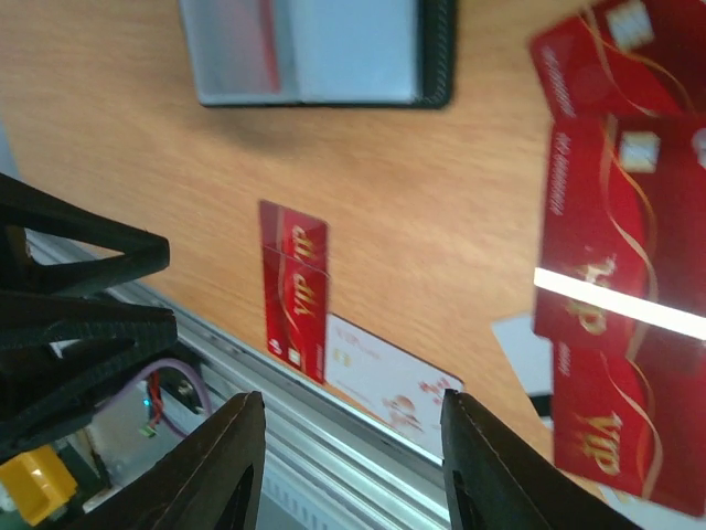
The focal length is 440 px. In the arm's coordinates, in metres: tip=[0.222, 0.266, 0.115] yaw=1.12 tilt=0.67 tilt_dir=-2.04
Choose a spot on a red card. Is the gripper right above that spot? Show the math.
Red card: pixel (626, 55)
Where the gripper would land: (521, 259)
Offset right in the image ≈ 0.019 m
Offset up in the image ≈ 0.073 m
Image right, in the arm's axes = (cos(yaw), sin(yaw)) = (cos(1.12), sin(1.12)) = (0.436, 0.900)
Image up, in the arm's axes = (-sin(yaw), cos(yaw)) = (-0.900, 0.436)
Move = offset right × image right + offset up × image up = 0.019 × (0.436, 0.900) + 0.073 × (-0.900, 0.436) = (-0.057, 0.049) m
New position = tip + move = (0.222, 0.266) + (-0.057, 0.049) = (0.165, 0.315) m
Distance to move = √((-0.057)² + 0.049²) = 0.075 m
Lined up (within 0.02 m)? 0.075 ≥ 0.02, so no
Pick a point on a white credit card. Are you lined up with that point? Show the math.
White credit card: pixel (393, 383)
Where the gripper would land: (521, 259)
Offset right in the image ≈ -0.056 m
Offset up in the image ≈ -0.093 m
Image right, in the arm's axes = (cos(yaw), sin(yaw)) = (cos(1.12), sin(1.12)) = (0.436, 0.900)
Image up, in the arm's axes = (-sin(yaw), cos(yaw)) = (-0.900, 0.436)
Move = offset right × image right + offset up × image up = -0.056 × (0.436, 0.900) + (-0.093) × (-0.900, 0.436) = (0.059, -0.091) m
New position = tip + move = (0.222, 0.266) + (0.059, -0.091) = (0.281, 0.175) m
Distance to move = √(0.059² + (-0.091)²) = 0.108 m
Lined up (within 0.02 m)? 0.108 ≥ 0.02, so no
